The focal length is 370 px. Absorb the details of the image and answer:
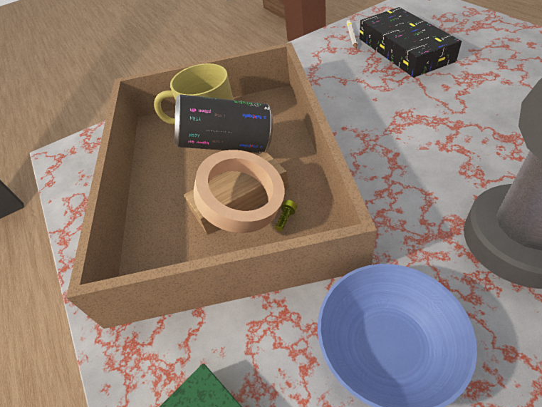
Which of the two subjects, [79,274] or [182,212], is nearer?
[79,274]

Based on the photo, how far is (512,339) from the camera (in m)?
0.342

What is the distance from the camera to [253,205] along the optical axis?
1.567 feet

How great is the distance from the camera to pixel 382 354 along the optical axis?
344mm

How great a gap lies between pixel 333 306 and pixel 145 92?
478mm

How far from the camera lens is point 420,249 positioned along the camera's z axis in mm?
414

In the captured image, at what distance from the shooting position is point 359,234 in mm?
350

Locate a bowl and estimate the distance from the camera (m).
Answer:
[397,339], 0.351 m

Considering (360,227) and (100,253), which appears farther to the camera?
(100,253)

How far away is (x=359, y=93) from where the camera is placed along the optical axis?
62.0 centimetres

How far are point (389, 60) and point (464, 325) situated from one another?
1.679ft

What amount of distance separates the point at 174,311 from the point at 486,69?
621mm

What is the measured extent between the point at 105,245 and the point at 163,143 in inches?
8.94

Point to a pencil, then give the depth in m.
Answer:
(352, 33), 0.738 m

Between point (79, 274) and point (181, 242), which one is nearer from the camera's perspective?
point (79, 274)

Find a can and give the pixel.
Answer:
(222, 124)

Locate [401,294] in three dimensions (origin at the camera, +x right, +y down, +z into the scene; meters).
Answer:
(0.131, 0.091, 0.368)

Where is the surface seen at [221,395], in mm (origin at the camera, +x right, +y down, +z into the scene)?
(-42, 165, 316)

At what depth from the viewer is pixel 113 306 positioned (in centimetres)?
37.2

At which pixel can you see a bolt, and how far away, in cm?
(287,211), 45.5 cm

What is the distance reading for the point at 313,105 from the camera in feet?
1.608
